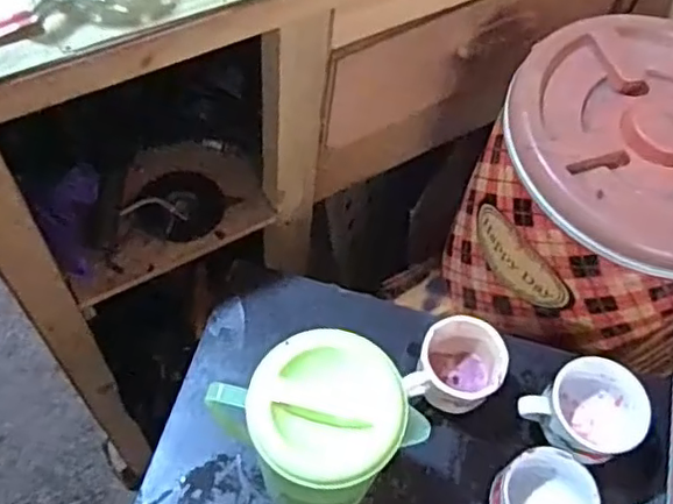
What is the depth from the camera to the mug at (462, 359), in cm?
67.9
